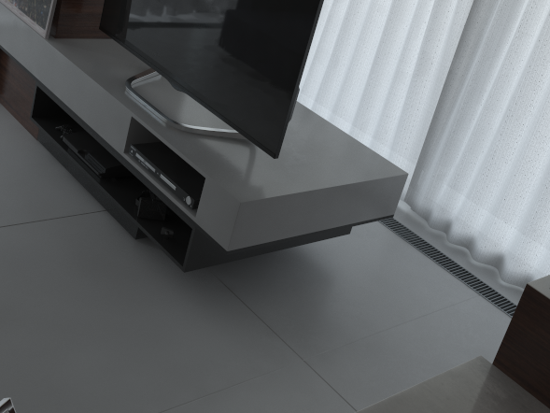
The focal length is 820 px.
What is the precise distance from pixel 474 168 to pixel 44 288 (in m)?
2.03

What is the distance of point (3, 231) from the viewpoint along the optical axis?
3.10m

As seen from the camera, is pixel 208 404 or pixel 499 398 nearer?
pixel 499 398

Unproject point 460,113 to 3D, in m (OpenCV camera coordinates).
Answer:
(0.86, -0.43, 3.79)

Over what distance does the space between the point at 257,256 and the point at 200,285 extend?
1.19 feet

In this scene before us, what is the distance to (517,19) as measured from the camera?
3.57 metres

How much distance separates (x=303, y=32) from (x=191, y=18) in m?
0.61

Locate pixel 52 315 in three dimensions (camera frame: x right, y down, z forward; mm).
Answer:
(-726, 350, 2766)

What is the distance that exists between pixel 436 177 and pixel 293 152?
42.5 inches

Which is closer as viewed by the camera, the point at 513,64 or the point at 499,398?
the point at 499,398

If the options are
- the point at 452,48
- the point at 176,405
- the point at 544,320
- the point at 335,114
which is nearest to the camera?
the point at 544,320

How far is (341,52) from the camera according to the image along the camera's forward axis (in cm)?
435

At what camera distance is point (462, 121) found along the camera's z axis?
3.81 metres

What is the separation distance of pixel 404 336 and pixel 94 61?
169 cm

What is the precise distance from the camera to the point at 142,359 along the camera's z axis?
106 inches

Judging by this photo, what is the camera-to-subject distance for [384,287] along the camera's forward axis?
347 cm

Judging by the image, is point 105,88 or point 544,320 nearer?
point 544,320

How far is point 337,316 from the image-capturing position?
3.20 metres

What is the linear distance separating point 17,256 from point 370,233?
162cm

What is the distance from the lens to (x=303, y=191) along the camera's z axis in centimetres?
288

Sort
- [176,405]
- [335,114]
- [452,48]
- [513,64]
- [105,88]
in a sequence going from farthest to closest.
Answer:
[335,114] → [452,48] → [513,64] → [105,88] → [176,405]

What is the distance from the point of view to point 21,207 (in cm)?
327

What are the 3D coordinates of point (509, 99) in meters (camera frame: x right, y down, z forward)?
(1.05, -0.48, 3.67)
